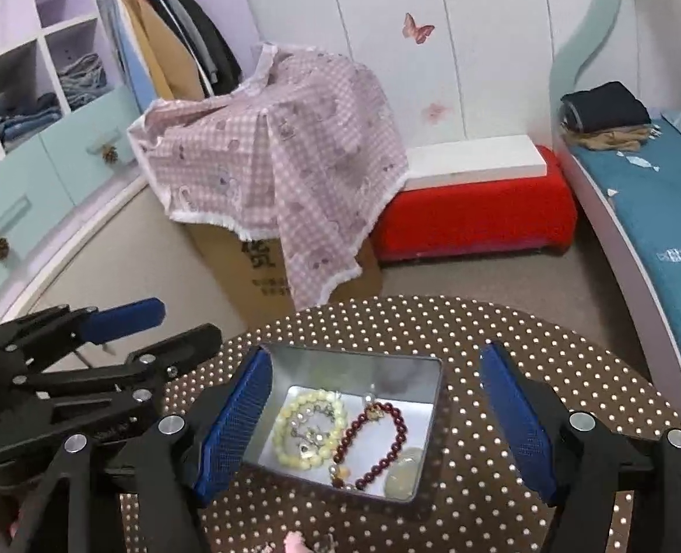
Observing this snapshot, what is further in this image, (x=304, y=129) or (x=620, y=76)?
(x=620, y=76)

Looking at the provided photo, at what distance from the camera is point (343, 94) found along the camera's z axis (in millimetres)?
1032

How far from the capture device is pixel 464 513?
19.0 centimetres

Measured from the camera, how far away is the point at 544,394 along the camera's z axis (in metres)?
0.080

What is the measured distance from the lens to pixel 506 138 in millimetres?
1281

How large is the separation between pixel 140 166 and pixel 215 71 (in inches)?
21.00

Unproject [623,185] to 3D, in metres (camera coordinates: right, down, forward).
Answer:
(0.822, -0.262, 0.792)

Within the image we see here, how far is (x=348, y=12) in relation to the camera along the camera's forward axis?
111.6 centimetres

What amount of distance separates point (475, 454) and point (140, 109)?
122.5 centimetres

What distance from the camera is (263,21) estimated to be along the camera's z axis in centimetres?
118.2

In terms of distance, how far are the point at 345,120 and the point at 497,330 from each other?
35.53 inches

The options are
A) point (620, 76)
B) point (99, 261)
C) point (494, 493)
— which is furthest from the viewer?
point (620, 76)

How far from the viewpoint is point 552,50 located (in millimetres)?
1007

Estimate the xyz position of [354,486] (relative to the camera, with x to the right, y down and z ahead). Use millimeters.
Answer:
(7, 151, 228)

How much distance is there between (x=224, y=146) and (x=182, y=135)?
162mm

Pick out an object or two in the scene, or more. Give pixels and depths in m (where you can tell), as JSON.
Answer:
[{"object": "pale jade pendant", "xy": [401, 479], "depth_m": 0.220}, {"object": "dark red bead bracelet", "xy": [376, 444]}]

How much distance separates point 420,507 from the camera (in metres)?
0.203

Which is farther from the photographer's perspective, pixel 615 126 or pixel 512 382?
pixel 615 126
